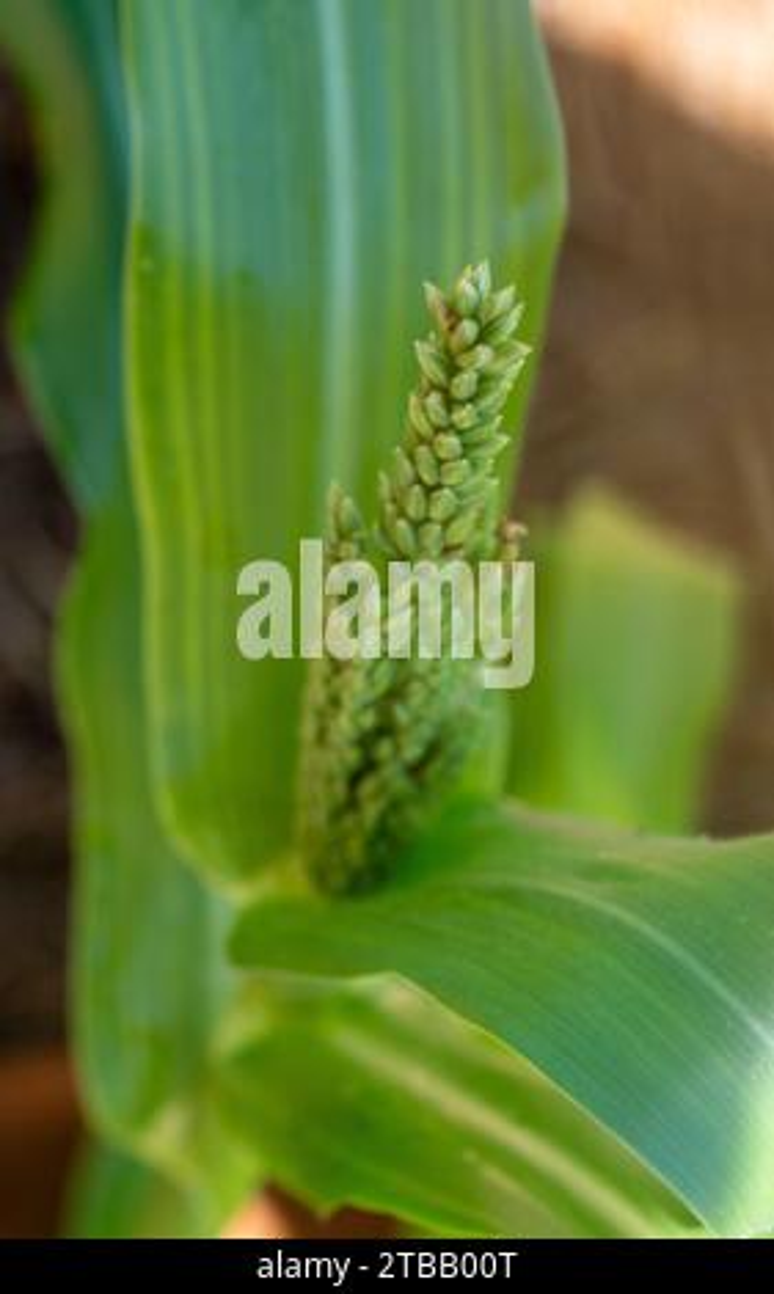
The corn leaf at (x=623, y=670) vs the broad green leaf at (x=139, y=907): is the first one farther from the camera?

yes

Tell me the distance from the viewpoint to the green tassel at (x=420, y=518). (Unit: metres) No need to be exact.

Estimated at 0.47 m.

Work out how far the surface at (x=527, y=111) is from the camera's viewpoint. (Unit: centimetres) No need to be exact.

I'd estimate 51 cm.

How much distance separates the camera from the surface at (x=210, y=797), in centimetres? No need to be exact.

Close to 56 cm.

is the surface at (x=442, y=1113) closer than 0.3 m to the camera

no

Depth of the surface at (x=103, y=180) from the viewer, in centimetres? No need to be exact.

About 63 cm from the camera.

